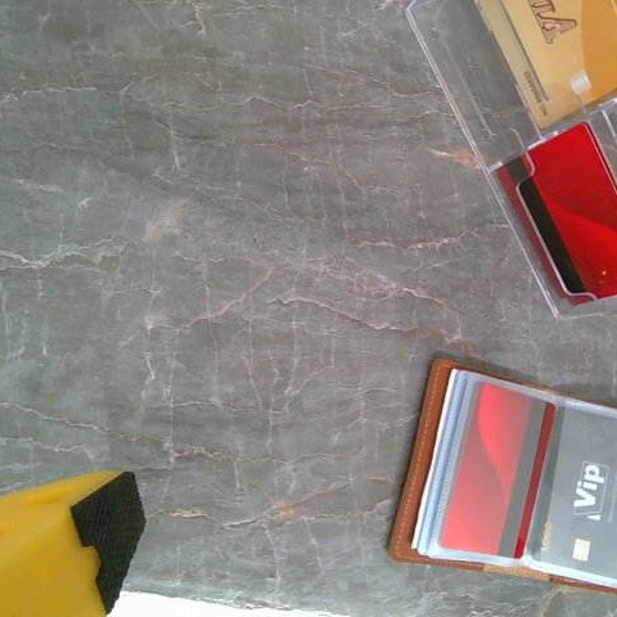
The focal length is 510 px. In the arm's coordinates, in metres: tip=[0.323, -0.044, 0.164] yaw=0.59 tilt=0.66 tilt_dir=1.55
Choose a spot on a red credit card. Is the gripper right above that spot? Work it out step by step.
Red credit card: pixel (496, 469)
Where the gripper would land: (256, 407)
Offset right in the image ~ 0.121 m
Offset up in the image ~ -0.038 m
Image right, in the arm's axes = (cos(yaw), sin(yaw)) = (cos(0.59), sin(0.59)) = (0.831, 0.556)
Image up, in the arm's axes = (-sin(yaw), cos(yaw)) = (-0.556, 0.831)
Move = offset right * image right + offset up * image up = 0.121 * (0.831, 0.556) + (-0.038) * (-0.556, 0.831) = (0.122, 0.036) m
New position = tip + move = (0.323, -0.044) + (0.122, 0.036) = (0.445, -0.008) m
Distance to move = sqrt(0.122**2 + 0.036**2) = 0.127 m
Lined up (within 0.02 m)? 0.127 >= 0.02, so no
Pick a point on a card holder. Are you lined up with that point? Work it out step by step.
Card holder: pixel (528, 485)
Where the gripper would land: (256, 407)
Offset right in the image ~ 0.142 m
Offset up in the image ~ -0.048 m
Image right, in the arm's axes = (cos(yaw), sin(yaw)) = (cos(0.59), sin(0.59)) = (0.831, 0.556)
Image up, in the arm's axes = (-sin(yaw), cos(yaw)) = (-0.556, 0.831)
Move = offset right * image right + offset up * image up = 0.142 * (0.831, 0.556) + (-0.048) * (-0.556, 0.831) = (0.145, 0.039) m
New position = tip + move = (0.323, -0.044) + (0.145, 0.039) = (0.468, -0.005) m
Distance to move = sqrt(0.145**2 + 0.039**2) = 0.150 m
Lined up (within 0.02 m)? 0.150 >= 0.02, so no
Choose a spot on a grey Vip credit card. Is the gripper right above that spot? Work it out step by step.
Grey Vip credit card: pixel (595, 495)
Where the gripper would land: (256, 407)
Offset right in the image ~ 0.185 m
Offset up in the image ~ -0.058 m
Image right, in the arm's axes = (cos(yaw), sin(yaw)) = (cos(0.59), sin(0.59)) = (0.831, 0.556)
Image up, in the arm's axes = (-sin(yaw), cos(yaw)) = (-0.556, 0.831)
Move = offset right * image right + offset up * image up = 0.185 * (0.831, 0.556) + (-0.058) * (-0.556, 0.831) = (0.186, 0.055) m
New position = tip + move = (0.323, -0.044) + (0.186, 0.055) = (0.509, 0.011) m
Distance to move = sqrt(0.186**2 + 0.055**2) = 0.194 m
Lined up (within 0.02 m)? 0.194 >= 0.02, so no
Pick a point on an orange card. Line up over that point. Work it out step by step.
Orange card: pixel (567, 52)
Where the gripper would land: (256, 407)
Offset right in the image ~ 0.144 m
Offset up in the image ~ 0.176 m
Image right, in the arm's axes = (cos(yaw), sin(yaw)) = (cos(0.59), sin(0.59)) = (0.831, 0.556)
Image up, in the arm's axes = (-sin(yaw), cos(yaw)) = (-0.556, 0.831)
Move = offset right * image right + offset up * image up = 0.144 * (0.831, 0.556) + 0.176 * (-0.556, 0.831) = (0.022, 0.226) m
New position = tip + move = (0.323, -0.044) + (0.022, 0.226) = (0.345, 0.182) m
Distance to move = sqrt(0.022**2 + 0.226**2) = 0.227 m
Lined up before moving (within 0.02 m)? 0.227 >= 0.02, so no
